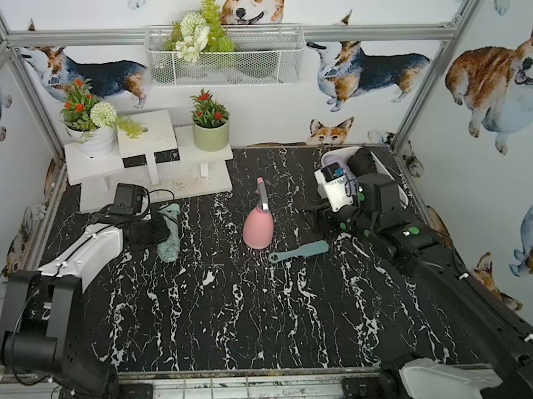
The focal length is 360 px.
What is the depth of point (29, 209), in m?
1.074
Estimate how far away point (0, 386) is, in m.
0.791
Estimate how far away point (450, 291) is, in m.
0.500
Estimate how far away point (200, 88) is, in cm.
93.6
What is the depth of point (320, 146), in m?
1.260
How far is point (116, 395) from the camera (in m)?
0.697
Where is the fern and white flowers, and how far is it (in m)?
(197, 33), 0.804 m
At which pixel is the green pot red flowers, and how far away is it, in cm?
(211, 119), 92.6 cm
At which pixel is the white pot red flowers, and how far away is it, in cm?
(93, 125), 89.9 cm
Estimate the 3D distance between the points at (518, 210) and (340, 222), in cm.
41.1
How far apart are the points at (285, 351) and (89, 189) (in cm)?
73.3
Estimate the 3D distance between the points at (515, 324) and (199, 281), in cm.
64.8
